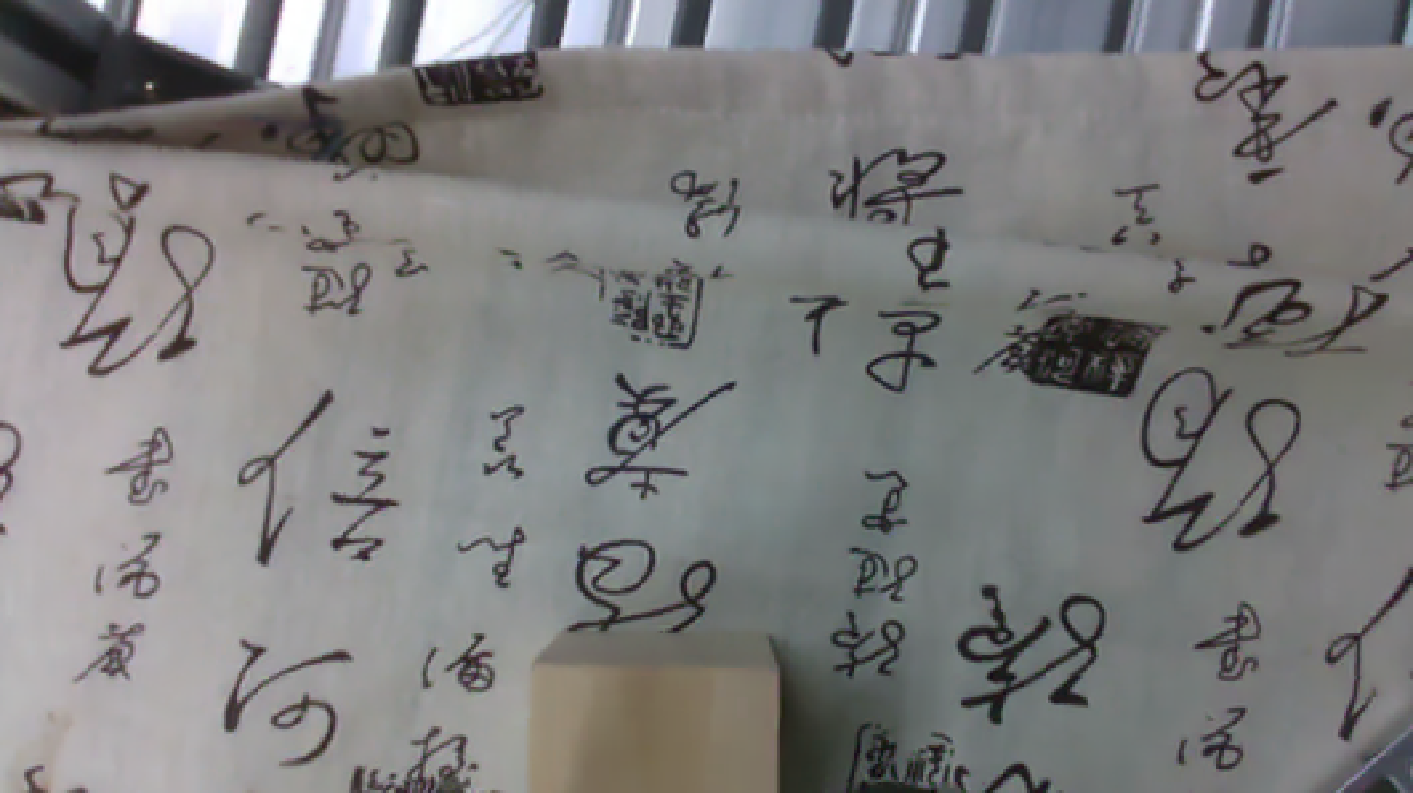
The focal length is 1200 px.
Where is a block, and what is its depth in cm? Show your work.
Pixel: (655, 711)
Opposite edges: (530, 737), (778, 737)
Span in pixels = 778 - 530 = 248 px
Actual span ≈ 5.7 cm
Depth = focal length · actual span / span in pixels = 1200 · 5.7 / 248 = 27.6 cm
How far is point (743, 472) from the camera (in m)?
0.337
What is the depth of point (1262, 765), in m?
0.335
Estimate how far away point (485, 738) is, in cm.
33.6
